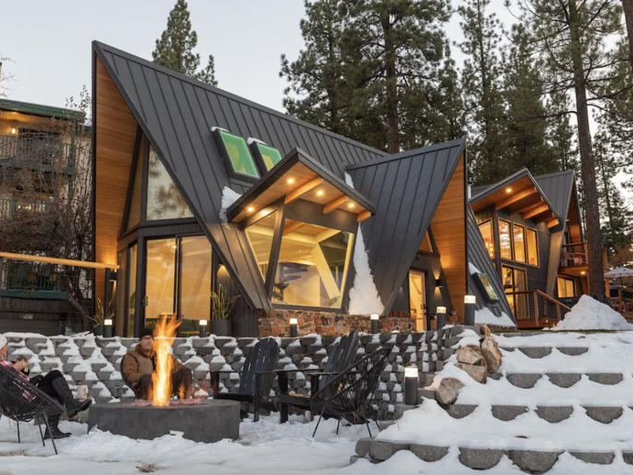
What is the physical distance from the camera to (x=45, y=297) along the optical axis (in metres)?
15.8

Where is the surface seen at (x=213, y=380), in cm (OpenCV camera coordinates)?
(-127, 177, 754)

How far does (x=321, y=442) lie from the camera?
5.23 meters

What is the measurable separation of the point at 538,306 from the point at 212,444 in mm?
14038

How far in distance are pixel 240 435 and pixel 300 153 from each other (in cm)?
429

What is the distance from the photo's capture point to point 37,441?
518cm

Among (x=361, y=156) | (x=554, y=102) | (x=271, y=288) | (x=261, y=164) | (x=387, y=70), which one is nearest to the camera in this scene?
(x=271, y=288)

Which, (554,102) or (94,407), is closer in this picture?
(94,407)

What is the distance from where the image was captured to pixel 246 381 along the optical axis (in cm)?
692

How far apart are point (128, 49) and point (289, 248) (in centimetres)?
4118

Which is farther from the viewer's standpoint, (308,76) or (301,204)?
(308,76)

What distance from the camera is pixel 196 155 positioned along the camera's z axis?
10269 millimetres

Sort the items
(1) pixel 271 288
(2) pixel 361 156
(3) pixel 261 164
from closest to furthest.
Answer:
(1) pixel 271 288, (3) pixel 261 164, (2) pixel 361 156

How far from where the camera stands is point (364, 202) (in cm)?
1039

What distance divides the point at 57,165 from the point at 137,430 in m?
12.9

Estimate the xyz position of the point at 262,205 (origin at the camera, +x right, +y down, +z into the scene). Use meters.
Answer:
(-0.85, -0.50, 9.61)

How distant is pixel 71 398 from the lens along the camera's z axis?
221 inches

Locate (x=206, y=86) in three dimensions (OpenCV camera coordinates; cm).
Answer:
(-216, -296, 1195)

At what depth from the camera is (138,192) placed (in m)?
11.2

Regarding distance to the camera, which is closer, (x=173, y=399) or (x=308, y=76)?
(x=173, y=399)

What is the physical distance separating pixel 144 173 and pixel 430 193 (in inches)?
203

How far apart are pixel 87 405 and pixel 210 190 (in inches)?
194

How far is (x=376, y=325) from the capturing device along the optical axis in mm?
7562
